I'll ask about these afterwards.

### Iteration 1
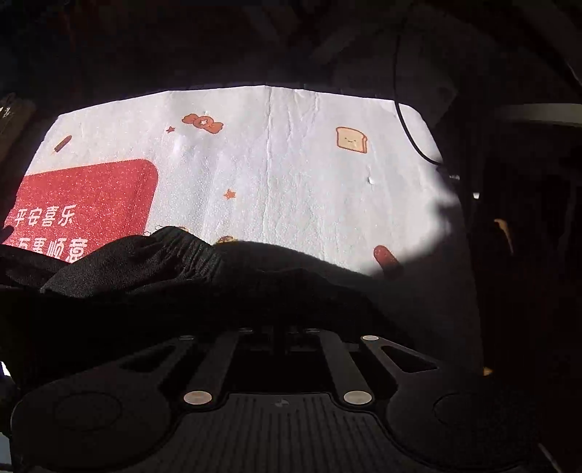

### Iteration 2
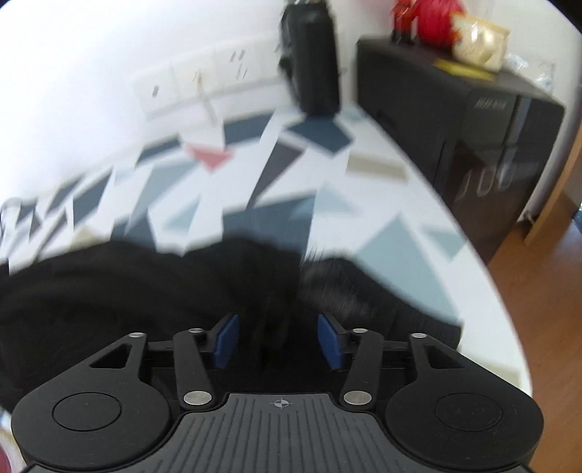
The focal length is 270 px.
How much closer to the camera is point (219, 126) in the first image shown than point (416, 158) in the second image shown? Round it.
0.04 metres
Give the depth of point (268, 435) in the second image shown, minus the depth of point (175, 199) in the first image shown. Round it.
-0.21 metres
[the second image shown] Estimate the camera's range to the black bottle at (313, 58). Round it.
Around 0.35 metres
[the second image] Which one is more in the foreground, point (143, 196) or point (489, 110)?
Point (489, 110)
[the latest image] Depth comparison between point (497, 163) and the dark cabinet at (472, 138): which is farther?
Point (497, 163)
